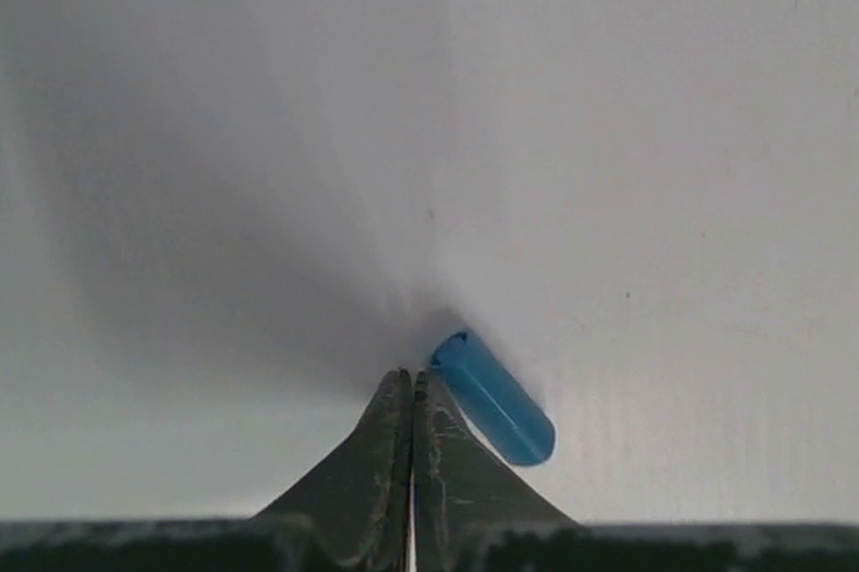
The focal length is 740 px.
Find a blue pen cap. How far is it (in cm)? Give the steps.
Pixel: (491, 396)
Edges: (444, 343), (546, 461)
Span in pixels = sqrt((546 - 444)^2 + (461 - 343)^2) = 156 px
Actual span: about 3.4 cm
Depth = focal length * actual span / span in pixels = 740 * 3.4 / 156 = 16.1 cm
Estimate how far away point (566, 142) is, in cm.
15.0
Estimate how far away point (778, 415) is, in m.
0.178
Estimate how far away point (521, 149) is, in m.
0.148
